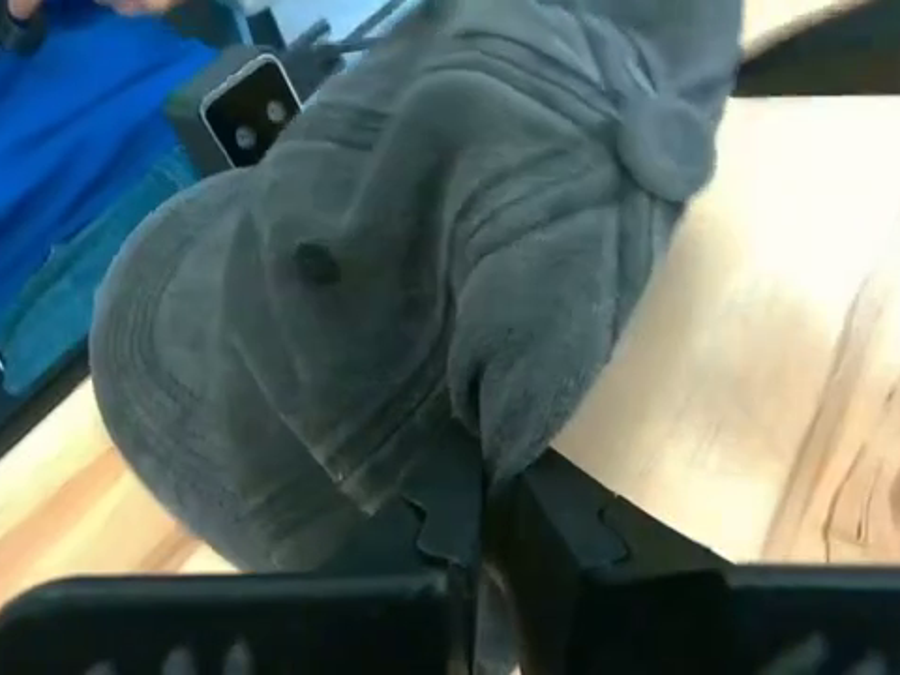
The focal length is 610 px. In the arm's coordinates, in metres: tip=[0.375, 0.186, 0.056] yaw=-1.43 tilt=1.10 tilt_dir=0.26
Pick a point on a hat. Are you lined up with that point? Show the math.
Hat: at (385, 282)
Where the gripper would land if it went straight down: (491, 440)
Error right in the image ≈ -0.013 m
Error up in the image ≈ 0.019 m
Image right, in the arm's axes = (cos(yaw), sin(yaw)) = (cos(-1.43), sin(-1.43)) = (0.140, -0.990)
Image up, in the arm's axes = (-sin(yaw), cos(yaw)) = (0.990, 0.140)
Move = error right × image right + error up × image up = -0.013 × (0.140, -0.990) + 0.019 × (0.990, 0.140) = (0.017, 0.016) m
Target = tip + move = (0.375, 0.186) + (0.017, 0.016) = (0.392, 0.202) m
Length of the move = √(0.017² + 0.016²) = 0.023 m
Lined up (within 0.02 m)? 0.023 ≥ 0.02, so no
